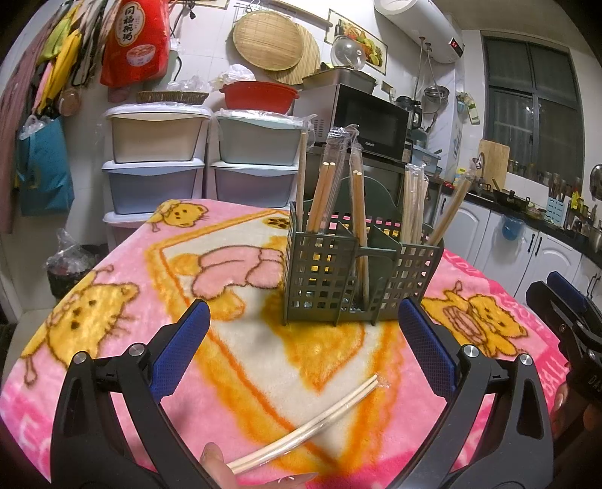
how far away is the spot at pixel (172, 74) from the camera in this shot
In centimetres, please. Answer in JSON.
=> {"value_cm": 67.2}
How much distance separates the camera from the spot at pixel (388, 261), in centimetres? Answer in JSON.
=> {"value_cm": 23.1}
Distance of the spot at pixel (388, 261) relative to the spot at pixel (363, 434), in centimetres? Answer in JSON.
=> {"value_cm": 17.0}
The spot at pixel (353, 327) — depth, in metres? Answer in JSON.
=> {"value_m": 0.250}
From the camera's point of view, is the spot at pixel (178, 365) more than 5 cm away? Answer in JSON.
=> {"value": true}
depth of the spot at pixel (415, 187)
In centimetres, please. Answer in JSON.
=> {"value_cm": 27.1}
